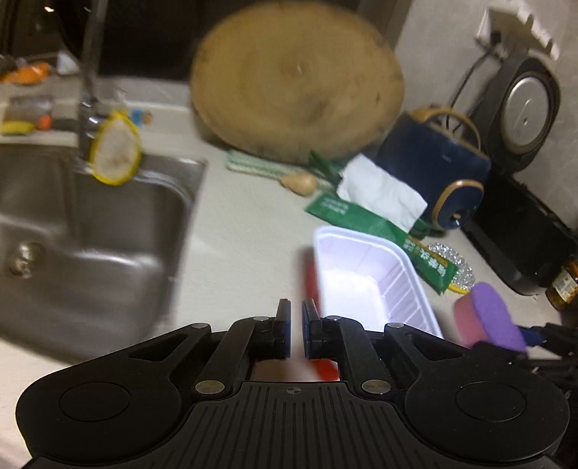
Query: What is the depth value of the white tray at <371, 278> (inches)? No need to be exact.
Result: 13in or so.
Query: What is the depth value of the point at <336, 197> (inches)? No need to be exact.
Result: 17in or so.
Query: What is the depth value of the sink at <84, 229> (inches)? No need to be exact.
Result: 18in or so.
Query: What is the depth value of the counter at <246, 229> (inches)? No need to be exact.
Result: 14in or so.
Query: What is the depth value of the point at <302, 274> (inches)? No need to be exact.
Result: 13in or so.
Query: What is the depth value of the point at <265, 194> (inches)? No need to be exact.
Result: 17in or so.
